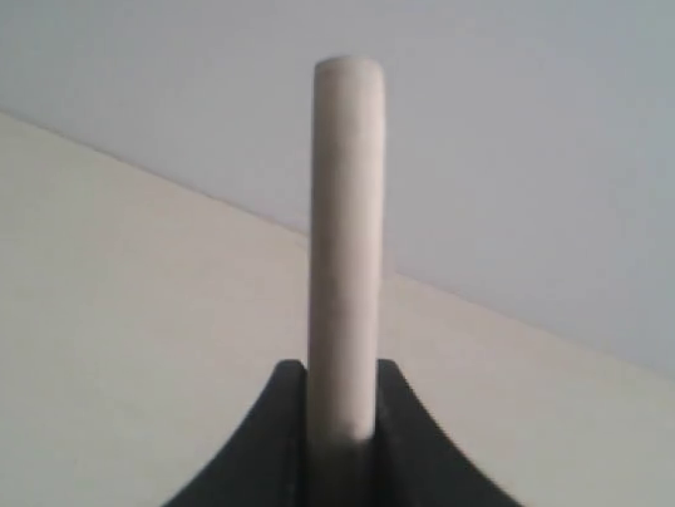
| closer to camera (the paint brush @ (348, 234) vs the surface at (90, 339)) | paint brush @ (348, 234) |
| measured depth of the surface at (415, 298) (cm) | 47.4 |
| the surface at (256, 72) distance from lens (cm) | 40.0 |
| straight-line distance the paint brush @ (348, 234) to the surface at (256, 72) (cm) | 33.9 |
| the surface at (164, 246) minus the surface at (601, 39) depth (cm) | 5.5 |
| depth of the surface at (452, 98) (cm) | 39.0 |
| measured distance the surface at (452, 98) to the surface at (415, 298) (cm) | 15.7 |
